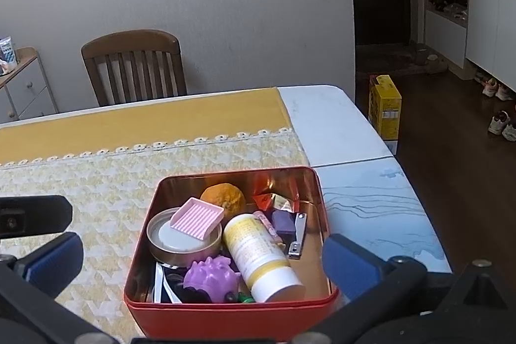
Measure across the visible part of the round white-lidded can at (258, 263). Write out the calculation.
True size ≈ 4.2 cm
Edges: (241, 274), (281, 250)
Apparent size = √((281 - 241)² + (274 - 250)²) = 47 px
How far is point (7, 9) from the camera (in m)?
1.295
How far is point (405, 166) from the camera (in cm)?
157.9
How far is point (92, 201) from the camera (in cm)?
52.3
